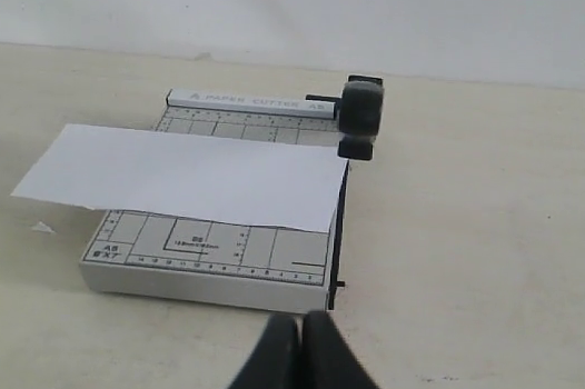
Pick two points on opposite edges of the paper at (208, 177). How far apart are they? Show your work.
Real size ≈ 25.7 cm
Endpoints: (38, 162), (339, 190)
Size in the image = √((339 − 38)² + (190 − 162)²) = 302 px
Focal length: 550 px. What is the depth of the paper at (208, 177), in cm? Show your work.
Depth = focal length × real size ÷ size in the image = 550 × 25.7 ÷ 302 = 46.8 cm
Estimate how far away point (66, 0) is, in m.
0.644
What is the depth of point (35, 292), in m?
0.415
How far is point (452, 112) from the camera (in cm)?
59.3
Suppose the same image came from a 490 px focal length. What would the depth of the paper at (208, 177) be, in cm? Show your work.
Depth = focal length × real size ÷ size in the image = 490 × 25.7 ÷ 302 = 41.7 cm
